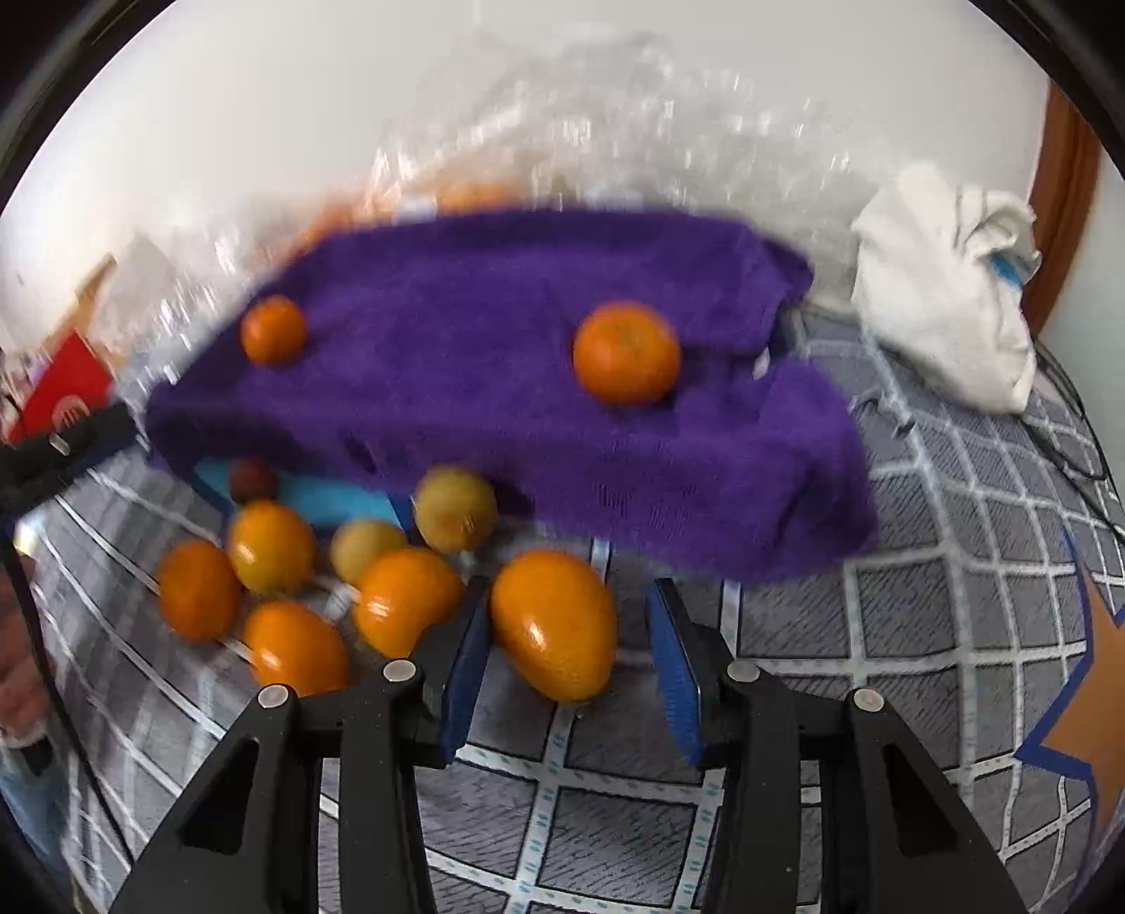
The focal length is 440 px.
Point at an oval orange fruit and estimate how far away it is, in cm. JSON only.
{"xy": [554, 624], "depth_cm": 9.6}
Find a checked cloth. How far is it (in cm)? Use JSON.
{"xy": [915, 633], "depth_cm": 10.1}
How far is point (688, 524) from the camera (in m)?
0.123
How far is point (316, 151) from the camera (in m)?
0.330
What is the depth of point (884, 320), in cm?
17.5
